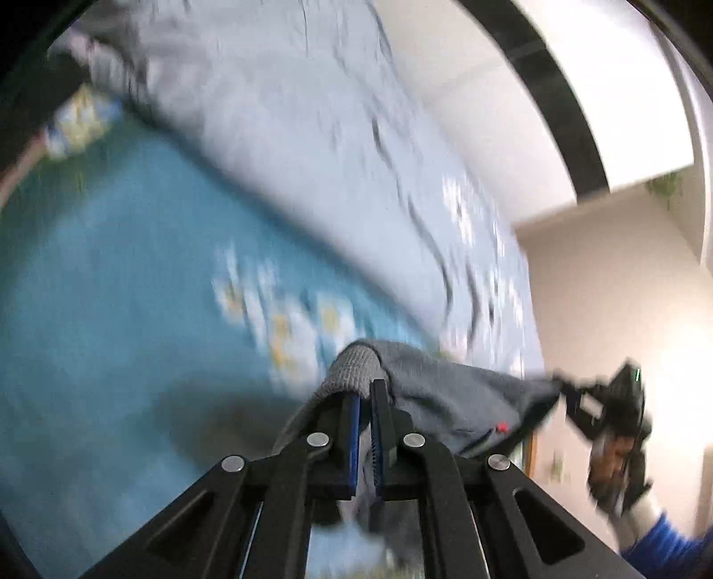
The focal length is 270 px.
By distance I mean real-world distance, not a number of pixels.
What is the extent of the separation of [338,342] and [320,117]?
420 millimetres

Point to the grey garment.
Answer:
(446, 401)

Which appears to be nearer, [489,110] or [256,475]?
[256,475]

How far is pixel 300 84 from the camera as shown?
1.338ft

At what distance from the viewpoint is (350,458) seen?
0.078m

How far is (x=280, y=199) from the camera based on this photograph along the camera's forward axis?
1.135ft

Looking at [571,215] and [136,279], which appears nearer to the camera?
[136,279]

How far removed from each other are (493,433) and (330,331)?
260mm

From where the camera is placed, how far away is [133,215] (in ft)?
0.728

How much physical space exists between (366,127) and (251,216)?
39.8 cm

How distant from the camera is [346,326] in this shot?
41.6 centimetres

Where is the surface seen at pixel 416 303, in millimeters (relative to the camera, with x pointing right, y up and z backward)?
(103, 8, -486)

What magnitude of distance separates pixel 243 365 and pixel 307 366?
0.294ft

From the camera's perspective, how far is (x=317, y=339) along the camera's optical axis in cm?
37.4

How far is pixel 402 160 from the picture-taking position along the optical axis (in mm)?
614

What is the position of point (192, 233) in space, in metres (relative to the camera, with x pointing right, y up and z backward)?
(-0.200, 0.090, -0.278)

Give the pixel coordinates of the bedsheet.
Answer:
[112,267]

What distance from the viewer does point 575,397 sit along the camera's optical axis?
273 mm

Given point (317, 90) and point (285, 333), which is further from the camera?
point (317, 90)
